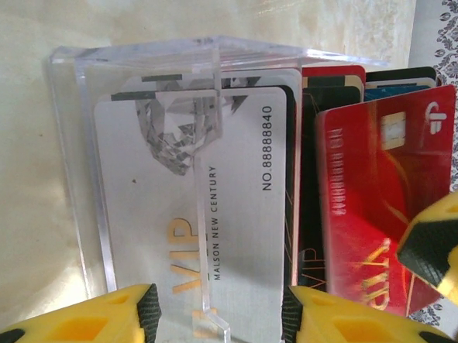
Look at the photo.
how much to move the arm left or right and up or down so it lines up with the pale VIP card seen at (169, 266)
Answer: left by 1.7 cm, up by 0.4 cm
I'm aiming for the red card seen at (386, 150): left or right from here?
Answer: right
Along the approach vector, what's the offset from the TCP to the pale VIP card seen at (169, 266)?
Answer: 1.1 cm
